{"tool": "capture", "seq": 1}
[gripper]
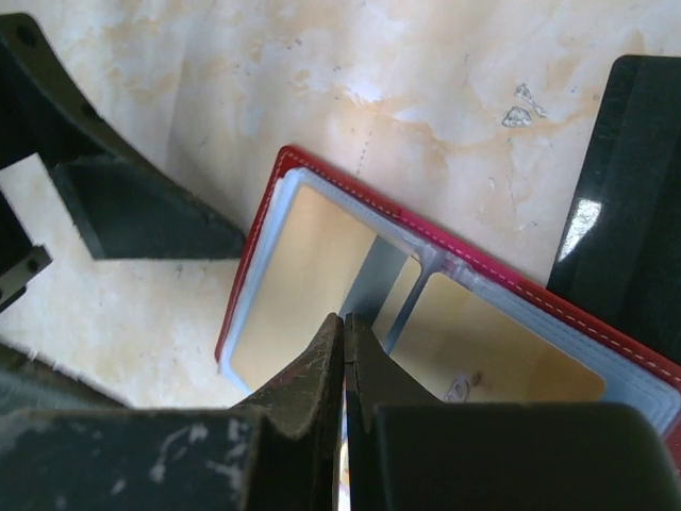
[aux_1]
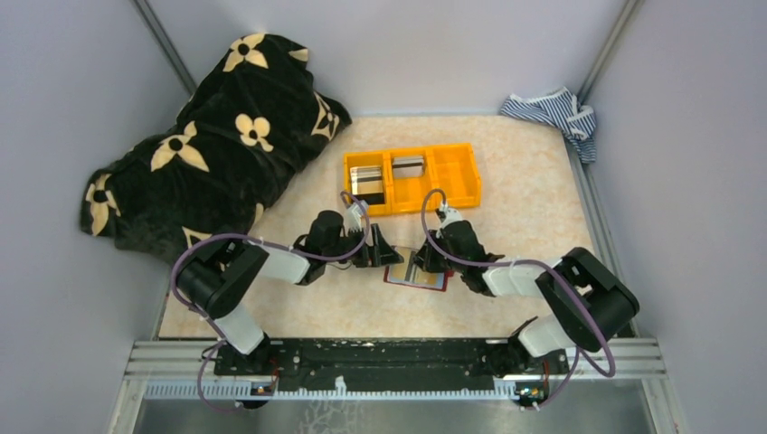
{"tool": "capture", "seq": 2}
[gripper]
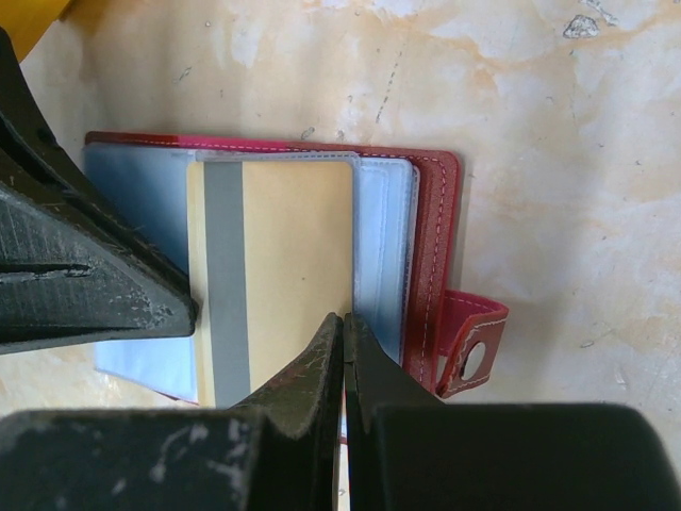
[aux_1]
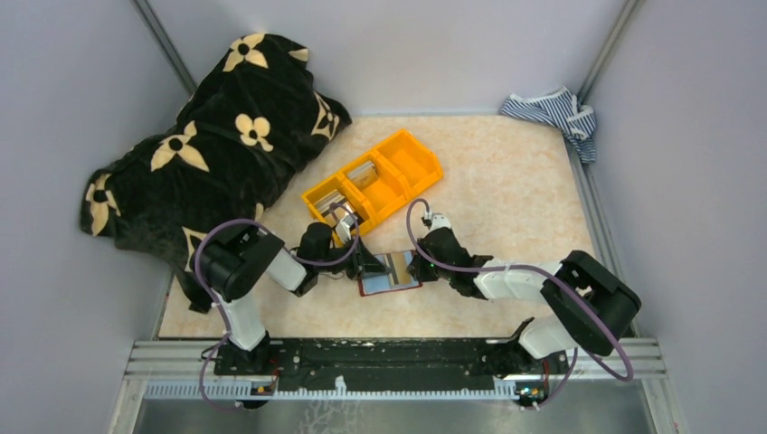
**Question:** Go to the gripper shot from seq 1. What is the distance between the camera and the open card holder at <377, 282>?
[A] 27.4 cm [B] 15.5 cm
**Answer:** [B]

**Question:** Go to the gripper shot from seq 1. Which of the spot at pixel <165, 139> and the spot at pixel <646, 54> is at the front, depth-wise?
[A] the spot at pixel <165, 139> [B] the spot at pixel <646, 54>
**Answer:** [B]

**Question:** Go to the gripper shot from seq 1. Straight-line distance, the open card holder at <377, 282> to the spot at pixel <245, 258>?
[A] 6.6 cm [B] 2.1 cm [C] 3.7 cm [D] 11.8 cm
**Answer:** [A]

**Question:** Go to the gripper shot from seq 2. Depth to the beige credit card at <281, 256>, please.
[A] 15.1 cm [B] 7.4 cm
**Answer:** [A]

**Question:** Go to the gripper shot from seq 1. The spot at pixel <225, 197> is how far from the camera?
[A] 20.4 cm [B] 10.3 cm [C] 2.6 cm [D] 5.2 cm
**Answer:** [A]

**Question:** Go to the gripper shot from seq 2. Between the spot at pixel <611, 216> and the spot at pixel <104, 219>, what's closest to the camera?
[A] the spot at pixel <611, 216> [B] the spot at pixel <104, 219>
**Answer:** [A]

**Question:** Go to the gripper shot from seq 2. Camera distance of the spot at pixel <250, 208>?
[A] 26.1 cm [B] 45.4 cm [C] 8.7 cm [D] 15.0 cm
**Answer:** [D]

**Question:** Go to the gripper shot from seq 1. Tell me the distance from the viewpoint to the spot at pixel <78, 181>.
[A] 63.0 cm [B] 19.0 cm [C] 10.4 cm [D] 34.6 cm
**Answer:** [B]

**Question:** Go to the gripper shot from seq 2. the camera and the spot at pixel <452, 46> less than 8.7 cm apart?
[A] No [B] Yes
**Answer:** [A]

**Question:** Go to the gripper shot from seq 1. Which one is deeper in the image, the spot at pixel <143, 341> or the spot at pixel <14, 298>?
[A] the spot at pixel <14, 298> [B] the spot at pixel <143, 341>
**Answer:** [B]

